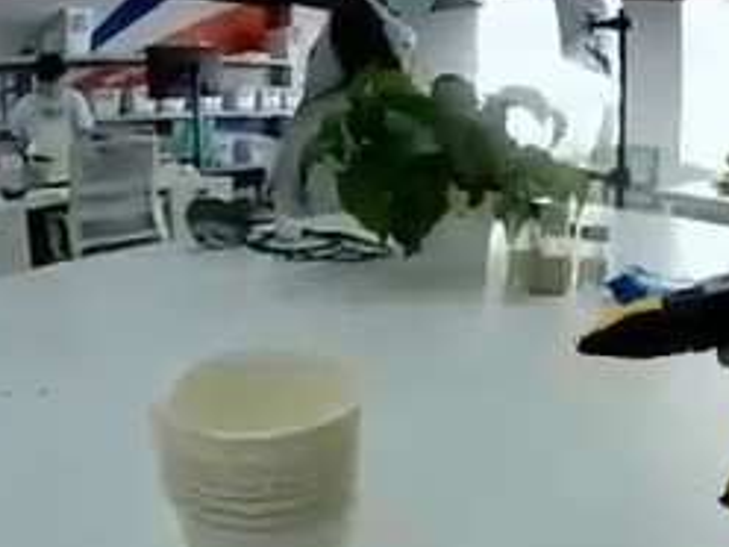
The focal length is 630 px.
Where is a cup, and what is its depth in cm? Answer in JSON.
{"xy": [260, 510], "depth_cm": 19.5}
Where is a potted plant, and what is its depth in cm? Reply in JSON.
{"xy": [415, 157], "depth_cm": 74.0}
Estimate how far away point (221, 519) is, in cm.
19.8
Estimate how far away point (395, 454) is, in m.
0.41
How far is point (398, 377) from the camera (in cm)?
53.7
